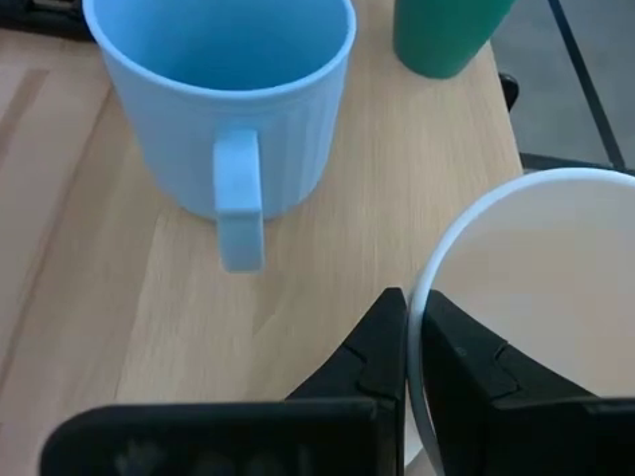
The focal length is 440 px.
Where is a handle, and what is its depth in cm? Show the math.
Position in the image: (236, 145)
Endpoints: (233, 130), (242, 270)
Apparent span = √((242 − 233)² + (270 − 130)²) = 140 px
Physical span ≈ 4.6 cm
Distance from the camera = focal length × physical span ÷ apparent span = 440 × 4.6 ÷ 140 = 14.5 cm
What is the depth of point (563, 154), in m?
1.738
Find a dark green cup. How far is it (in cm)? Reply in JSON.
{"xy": [445, 22], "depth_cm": 25.0}
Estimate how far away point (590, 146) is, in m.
1.805
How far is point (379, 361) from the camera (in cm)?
6.9
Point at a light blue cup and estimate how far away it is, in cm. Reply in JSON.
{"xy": [227, 61], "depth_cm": 19.8}
